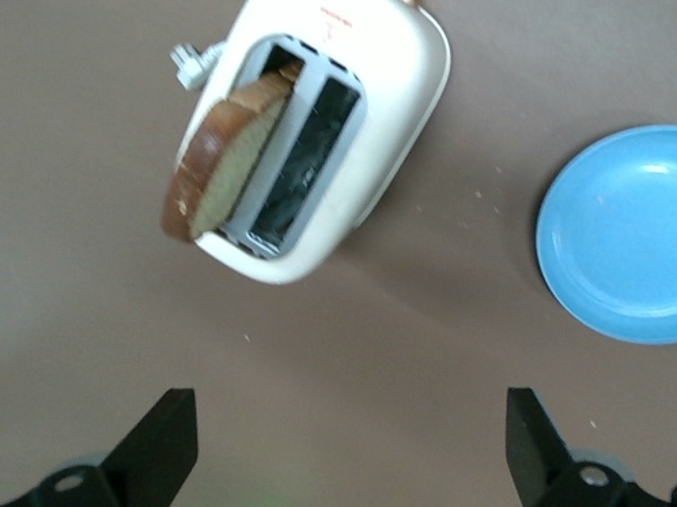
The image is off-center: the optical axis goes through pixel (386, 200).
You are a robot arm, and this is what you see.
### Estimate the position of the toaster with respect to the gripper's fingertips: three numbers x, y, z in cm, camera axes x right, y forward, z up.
(0.1, 16.1, 15.2)

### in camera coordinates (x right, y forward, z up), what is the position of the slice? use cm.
(-8.9, 28.6, 2.6)

